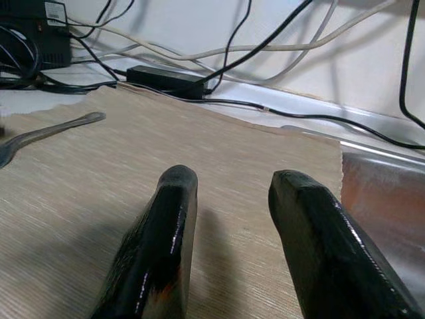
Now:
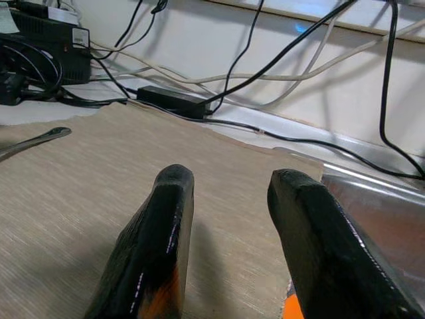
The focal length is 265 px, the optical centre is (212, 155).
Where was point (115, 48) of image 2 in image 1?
[97, 23]
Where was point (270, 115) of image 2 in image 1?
[274, 90]
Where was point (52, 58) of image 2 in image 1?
[25, 38]
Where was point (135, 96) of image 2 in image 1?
[124, 78]
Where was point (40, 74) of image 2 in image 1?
[12, 59]
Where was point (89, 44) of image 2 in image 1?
[66, 20]
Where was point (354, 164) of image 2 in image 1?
[368, 139]
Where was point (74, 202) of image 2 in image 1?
[68, 212]
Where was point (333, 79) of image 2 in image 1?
[343, 46]
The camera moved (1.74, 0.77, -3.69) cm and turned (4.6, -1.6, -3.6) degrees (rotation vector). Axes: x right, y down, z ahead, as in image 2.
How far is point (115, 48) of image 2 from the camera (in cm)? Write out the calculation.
In image 1: (97, 23)
Lens distortion: small
Corrected for the turn = (97, 23) rotated by (-4.6, 1.6, 3.6) degrees = (117, 44)
Shift in y = 44 - 48 = -4 px, too small to triangulate
Estimated depth ≈ 55.3 cm
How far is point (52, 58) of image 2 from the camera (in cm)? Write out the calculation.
In image 1: (25, 38)
Lens distortion: small
Corrected for the turn = (25, 38) rotated by (-4.6, 1.6, 3.6) degrees = (48, 54)
Shift in x = 48 - 52 = -4 px, too small to triangulate
Estimated depth ≈ 48.4 cm
